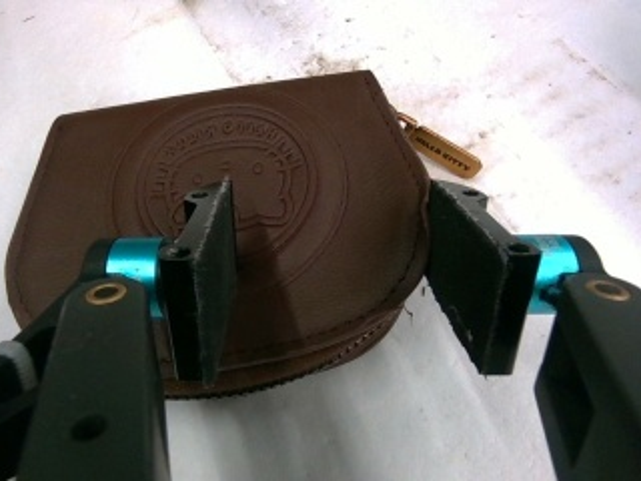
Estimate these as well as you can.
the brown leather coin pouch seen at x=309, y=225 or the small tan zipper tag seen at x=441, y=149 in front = brown leather coin pouch
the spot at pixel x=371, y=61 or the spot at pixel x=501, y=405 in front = spot at pixel x=501, y=405
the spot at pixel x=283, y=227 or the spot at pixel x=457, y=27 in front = spot at pixel x=283, y=227
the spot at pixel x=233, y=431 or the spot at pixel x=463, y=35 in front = spot at pixel x=233, y=431
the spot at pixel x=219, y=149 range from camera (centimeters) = 11.4
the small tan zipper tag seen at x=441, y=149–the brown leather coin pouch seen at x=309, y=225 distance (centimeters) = 6.5
